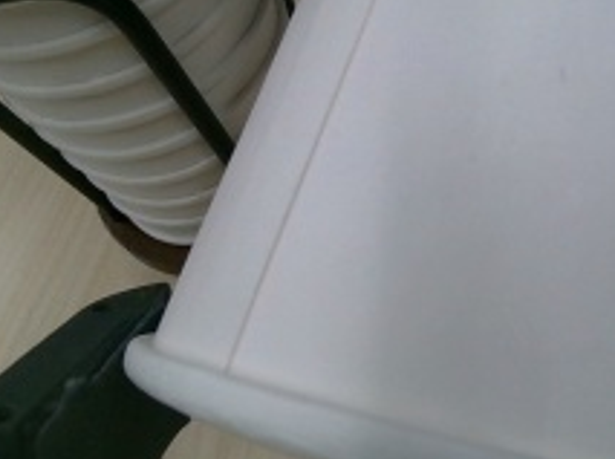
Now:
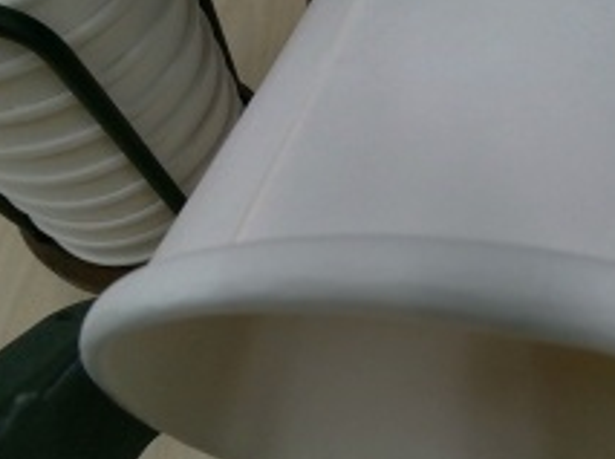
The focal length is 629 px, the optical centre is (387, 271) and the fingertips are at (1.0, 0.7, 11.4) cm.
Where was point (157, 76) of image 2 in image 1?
[230, 48]
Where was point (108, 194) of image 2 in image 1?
[180, 171]
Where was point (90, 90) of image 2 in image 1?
[165, 62]
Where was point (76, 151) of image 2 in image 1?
[150, 125]
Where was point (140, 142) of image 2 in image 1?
[212, 117]
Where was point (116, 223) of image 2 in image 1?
[188, 201]
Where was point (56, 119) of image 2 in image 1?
[131, 91]
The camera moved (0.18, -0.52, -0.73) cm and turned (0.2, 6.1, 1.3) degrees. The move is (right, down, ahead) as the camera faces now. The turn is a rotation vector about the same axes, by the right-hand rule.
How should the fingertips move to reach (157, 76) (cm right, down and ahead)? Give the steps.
Same point in image 1: (230, 48)
Lens distortion: small
Corrected for the turn = (230, 48) rotated by (-0.2, -6.1, -1.3) degrees = (152, 48)
Parallax in y = 48 - 76 = -28 px
Pixels from centre = 48 - 271 = -223 px
Depth = (focal length * move down - pixels from centre * move ahead) / parallax = (629 * (-0.52) - (-223) * (-0.73)) / (-28) = (-327.08 - 162.79) / (-28) = -489.87 / (-28) = 17.5 cm
Right of the camera = (x - centre x) * depth / focal length = (157 - 387) * 17.5 / 629 = -6.4 cm
Down from the camera = (y - centre y) * depth / focal length = (76 - 271) * 17.5 / 629 = -5.4 cm
From the fingertips = (right, down, depth) - fingertips = (-6.4, -5.4, 17.5) - (1.0, 0.7, 11.4) = (-7.4, -6.1, 6.1) cm
Would closing now pinch that exact spot? no
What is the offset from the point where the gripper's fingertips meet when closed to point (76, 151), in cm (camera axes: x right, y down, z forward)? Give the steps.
Same point in image 1: (150, 125)
Lens distortion: small
Corrected for the turn = (150, 125) rotated by (-0.2, -6.1, -1.3) degrees = (67, 127)
Parallax in y = 127 - 151 = -24 px
Pixels from centre = 127 - 271 = -144 px
Depth = (focal length * move down - pixels from centre * move ahead) / parallax = (629 * (-0.52) - (-144) * (-0.73)) / (-24) = (-327.08 - 105.12) / (-24) = -432.2 / (-24) = 18.0 cm
Right of the camera = (x - centre x) * depth / focal length = (76 - 387) * 18.0 / 629 = -8.9 cm
Down from the camera = (y - centre y) * depth / focal length = (151 - 271) * 18.0 / 629 = -3.4 cm
From the fingertips = (right, down, depth) - fingertips = (-8.9, -3.4, 18.0) - (1.0, 0.7, 11.4) = (-9.9, -4.1, 6.6) cm
Would closing now pinch that exact spot? no
